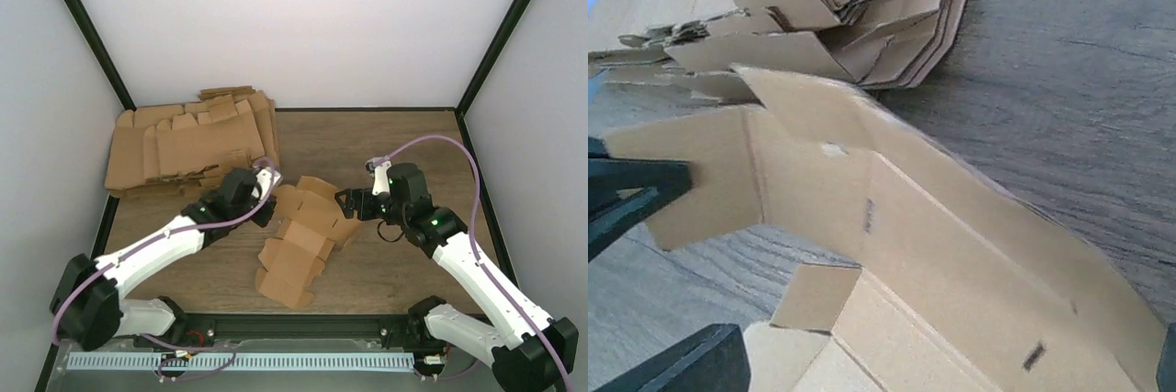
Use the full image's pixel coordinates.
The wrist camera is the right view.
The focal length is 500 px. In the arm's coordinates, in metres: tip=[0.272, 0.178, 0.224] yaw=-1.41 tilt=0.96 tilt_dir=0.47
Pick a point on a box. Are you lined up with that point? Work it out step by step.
Box: at (960, 252)
Spot straight below the gripper: (1081, 391)
Offset right in the image ≈ -0.040 m
Offset up in the image ≈ 0.055 m
Image right, in the arm's axes = (cos(yaw), sin(yaw)) = (cos(-1.41), sin(-1.41)) = (0.160, -0.987)
Image up, in the arm's axes = (-sin(yaw), cos(yaw)) = (0.987, 0.160)
Move = offset right · image right + offset up · image up = -0.040 · (0.160, -0.987) + 0.055 · (0.987, 0.160) = (0.048, 0.048) m
New position = tip + move = (0.272, 0.178) + (0.048, 0.048) = (0.320, 0.226) m
Length of the move = √(0.048² + 0.048²) = 0.068 m
Lined up (within 0.02 m)? 0.068 ≥ 0.02, so no
